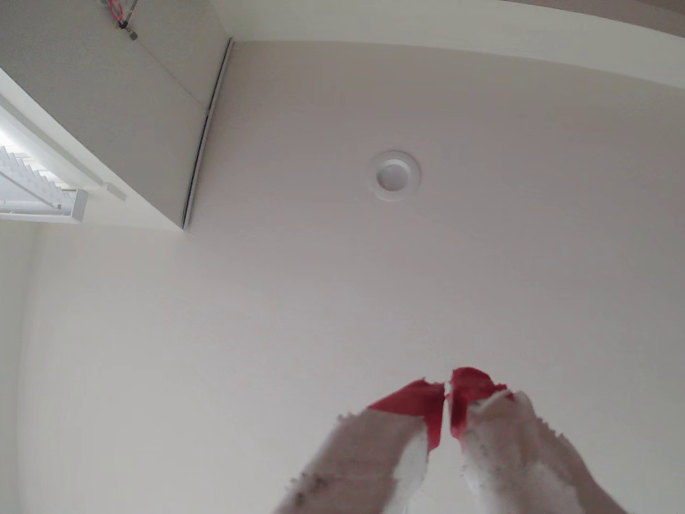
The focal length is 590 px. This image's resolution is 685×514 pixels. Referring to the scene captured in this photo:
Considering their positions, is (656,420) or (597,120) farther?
(597,120)

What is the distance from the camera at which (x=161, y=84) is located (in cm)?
141.4

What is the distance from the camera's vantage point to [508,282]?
1.56 m

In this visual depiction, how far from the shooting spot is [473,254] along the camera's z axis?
1.59 metres

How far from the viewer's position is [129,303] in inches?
67.16

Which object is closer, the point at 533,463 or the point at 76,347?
the point at 533,463

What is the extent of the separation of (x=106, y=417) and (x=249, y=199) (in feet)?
2.72

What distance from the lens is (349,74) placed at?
5.787 ft

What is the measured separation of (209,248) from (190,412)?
487 millimetres

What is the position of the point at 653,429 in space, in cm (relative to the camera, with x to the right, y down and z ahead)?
(87.7, 49.7, 141.1)

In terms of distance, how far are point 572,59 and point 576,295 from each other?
30.05 inches

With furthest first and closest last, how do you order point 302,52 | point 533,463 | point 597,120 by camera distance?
1. point 302,52
2. point 597,120
3. point 533,463

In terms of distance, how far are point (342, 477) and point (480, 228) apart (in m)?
1.58

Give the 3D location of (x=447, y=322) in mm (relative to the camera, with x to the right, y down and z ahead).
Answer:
(282, 176, 1561)

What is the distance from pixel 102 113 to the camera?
1164mm

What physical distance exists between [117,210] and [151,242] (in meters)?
0.20

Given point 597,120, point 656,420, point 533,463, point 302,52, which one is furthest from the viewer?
point 302,52

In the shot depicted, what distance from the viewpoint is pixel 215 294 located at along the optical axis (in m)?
1.67

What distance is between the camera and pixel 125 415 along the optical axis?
163.5cm

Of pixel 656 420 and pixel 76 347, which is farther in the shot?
pixel 76 347

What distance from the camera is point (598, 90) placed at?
165.2 centimetres

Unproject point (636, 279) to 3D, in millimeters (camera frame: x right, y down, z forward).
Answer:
(838, 62, 1513)

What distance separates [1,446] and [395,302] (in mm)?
1504
